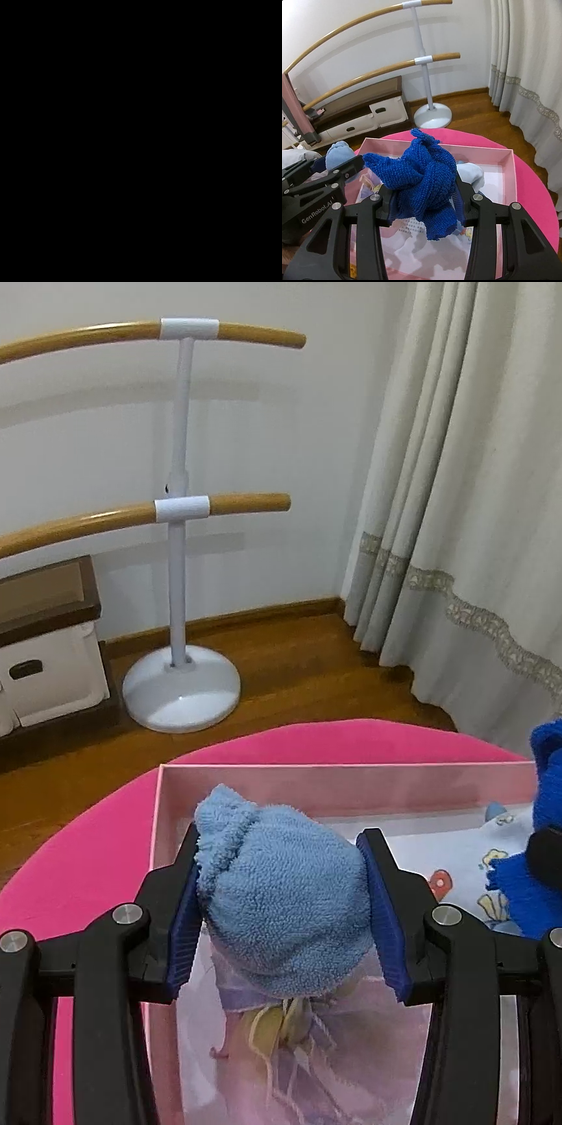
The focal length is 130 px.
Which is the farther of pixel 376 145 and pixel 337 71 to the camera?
pixel 337 71

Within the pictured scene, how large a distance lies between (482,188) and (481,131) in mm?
1108

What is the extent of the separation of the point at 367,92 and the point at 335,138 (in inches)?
25.96

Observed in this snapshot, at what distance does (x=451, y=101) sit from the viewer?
1.529m

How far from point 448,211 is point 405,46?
53.08 inches

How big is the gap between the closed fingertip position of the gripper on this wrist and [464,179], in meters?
0.046

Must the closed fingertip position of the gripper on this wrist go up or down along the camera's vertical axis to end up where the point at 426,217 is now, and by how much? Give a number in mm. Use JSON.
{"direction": "down", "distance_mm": 24}

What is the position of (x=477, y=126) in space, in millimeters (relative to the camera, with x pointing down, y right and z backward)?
(-126, 542, -1233)

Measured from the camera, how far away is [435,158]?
10.0 centimetres

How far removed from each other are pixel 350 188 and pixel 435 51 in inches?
53.65

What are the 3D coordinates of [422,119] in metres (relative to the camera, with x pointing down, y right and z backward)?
(-0.209, 0.007, -1.342)

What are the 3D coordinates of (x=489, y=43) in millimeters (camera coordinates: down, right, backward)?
(-1078, 749, -1044)

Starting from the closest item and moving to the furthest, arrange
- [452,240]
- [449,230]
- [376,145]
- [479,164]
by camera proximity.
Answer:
[449,230], [452,240], [479,164], [376,145]

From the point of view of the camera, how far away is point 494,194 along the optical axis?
19.2cm

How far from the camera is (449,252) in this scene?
0.486 ft

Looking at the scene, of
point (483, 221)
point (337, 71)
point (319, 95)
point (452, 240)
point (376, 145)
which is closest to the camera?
point (483, 221)

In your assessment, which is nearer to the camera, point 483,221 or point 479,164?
point 483,221

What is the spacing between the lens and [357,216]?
6.2 cm

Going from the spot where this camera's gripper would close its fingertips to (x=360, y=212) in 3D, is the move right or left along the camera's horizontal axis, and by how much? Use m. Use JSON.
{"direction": "left", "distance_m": 0.040}

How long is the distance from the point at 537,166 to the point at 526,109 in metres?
0.514

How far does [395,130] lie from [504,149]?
1287 millimetres

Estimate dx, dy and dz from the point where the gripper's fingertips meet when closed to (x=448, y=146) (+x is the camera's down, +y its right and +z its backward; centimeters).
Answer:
(-2.5, 3.9, -9.2)

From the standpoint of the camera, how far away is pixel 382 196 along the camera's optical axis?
0.079m

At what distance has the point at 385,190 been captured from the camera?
0.279 ft

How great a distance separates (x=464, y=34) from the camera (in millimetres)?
983

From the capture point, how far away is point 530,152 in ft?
3.032

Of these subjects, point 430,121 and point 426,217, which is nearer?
point 426,217
